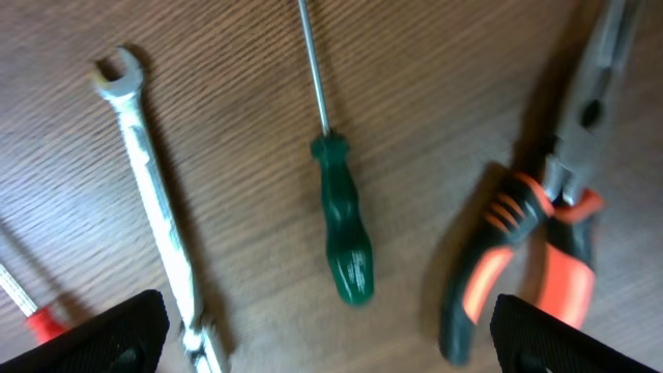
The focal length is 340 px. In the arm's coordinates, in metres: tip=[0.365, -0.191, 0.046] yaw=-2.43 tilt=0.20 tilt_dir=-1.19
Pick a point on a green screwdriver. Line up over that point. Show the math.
Green screwdriver: at (348, 244)
Spot straight below the gripper: (321, 242)
Error right in the picture ≈ 0.011 m
Error up in the picture ≈ 0.001 m
Picture right, in the arm's axes = (cos(yaw), sin(yaw)) = (cos(-2.43), sin(-2.43)) = (-0.757, -0.653)
Picture up, in the arm's axes = (-sin(yaw), cos(yaw)) = (0.653, -0.757)
Move = error right × picture right + error up × picture up = 0.011 × (-0.757, -0.653) + 0.001 × (0.653, -0.757) = (-0.008, -0.008) m
Goal = tip + move = (0.365, -0.191) + (-0.008, -0.008) = (0.357, -0.199) m
Length of the move = √((-0.008)² + (-0.008)²) = 0.011 m
Lined up before moving (within 0.02 m)? 0.011 < 0.02, so yes
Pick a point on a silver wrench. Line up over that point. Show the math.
Silver wrench: at (120, 91)
Spot straight below the gripper: (321, 242)
Error right in the picture ≈ -0.078 m
Error up in the picture ≈ 0.061 m
Picture right, in the arm's axes = (cos(yaw), sin(yaw)) = (cos(-2.43), sin(-2.43)) = (-0.757, -0.653)
Picture up, in the arm's axes = (-sin(yaw), cos(yaw)) = (0.653, -0.757)
Move = error right × picture right + error up × picture up = -0.078 × (-0.757, -0.653) + 0.061 × (0.653, -0.757) = (0.099, 0.005) m
Goal = tip + move = (0.365, -0.191) + (0.099, 0.005) = (0.464, -0.186) m
Length of the move = √(0.099² + 0.005²) = 0.099 m
Lined up before moving (within 0.02 m)? 0.099 ≥ 0.02, so no
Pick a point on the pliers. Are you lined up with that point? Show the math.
Pliers: at (551, 201)
Spot straight below the gripper: (321, 242)
Error right in the picture ≈ 0.095 m
Error up in the picture ≈ 0.018 m
Picture right, in the arm's axes = (cos(yaw), sin(yaw)) = (cos(-2.43), sin(-2.43)) = (-0.757, -0.653)
Picture up, in the arm's axes = (-sin(yaw), cos(yaw)) = (0.653, -0.757)
Move = error right × picture right + error up × picture up = 0.095 × (-0.757, -0.653) + 0.018 × (0.653, -0.757) = (-0.060, -0.076) m
Goal = tip + move = (0.365, -0.191) + (-0.060, -0.076) = (0.305, -0.267) m
Length of the move = √((-0.060)² + (-0.076)²) = 0.097 m
Lined up (within 0.02 m)? 0.097 ≥ 0.02, so no
